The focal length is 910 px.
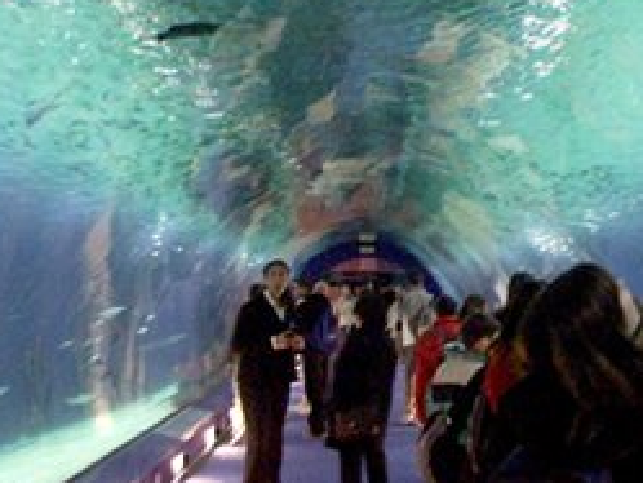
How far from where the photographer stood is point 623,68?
9.86 meters

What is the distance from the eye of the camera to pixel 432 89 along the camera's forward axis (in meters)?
11.0

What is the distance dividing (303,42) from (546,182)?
26.8 ft

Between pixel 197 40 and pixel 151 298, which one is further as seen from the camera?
pixel 151 298

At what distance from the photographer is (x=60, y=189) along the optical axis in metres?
16.8

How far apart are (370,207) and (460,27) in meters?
16.7

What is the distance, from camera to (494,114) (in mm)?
12107

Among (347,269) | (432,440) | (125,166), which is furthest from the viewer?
(347,269)

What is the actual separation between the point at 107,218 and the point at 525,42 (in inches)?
391

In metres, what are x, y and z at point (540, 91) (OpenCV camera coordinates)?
(2.66, -1.82, 10.71)

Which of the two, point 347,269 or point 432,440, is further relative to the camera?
point 347,269

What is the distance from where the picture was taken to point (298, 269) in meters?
40.7

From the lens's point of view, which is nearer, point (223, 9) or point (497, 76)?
point (223, 9)

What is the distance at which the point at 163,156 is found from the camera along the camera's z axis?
1405cm

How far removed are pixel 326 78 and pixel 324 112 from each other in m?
1.75

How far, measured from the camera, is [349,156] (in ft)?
53.1

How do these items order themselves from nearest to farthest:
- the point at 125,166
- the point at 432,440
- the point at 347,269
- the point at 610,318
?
1. the point at 610,318
2. the point at 432,440
3. the point at 125,166
4. the point at 347,269

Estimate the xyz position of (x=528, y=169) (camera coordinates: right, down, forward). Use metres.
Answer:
(3.56, -1.25, 15.29)

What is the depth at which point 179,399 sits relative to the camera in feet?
65.2

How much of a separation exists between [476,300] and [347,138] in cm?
845

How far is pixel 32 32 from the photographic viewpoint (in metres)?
8.88

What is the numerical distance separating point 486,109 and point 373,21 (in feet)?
12.6

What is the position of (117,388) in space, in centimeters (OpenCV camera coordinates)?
(-441, 324, 2152)
